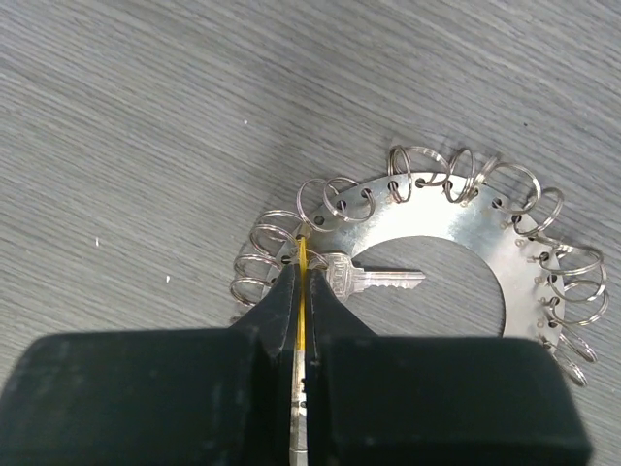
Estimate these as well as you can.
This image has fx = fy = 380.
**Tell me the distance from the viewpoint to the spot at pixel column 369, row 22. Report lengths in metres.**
Maybe 0.143 meters.

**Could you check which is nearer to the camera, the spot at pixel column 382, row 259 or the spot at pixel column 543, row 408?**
Going with the spot at pixel column 543, row 408.

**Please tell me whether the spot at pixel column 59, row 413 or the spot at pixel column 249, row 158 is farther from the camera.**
The spot at pixel column 249, row 158, I'd say.

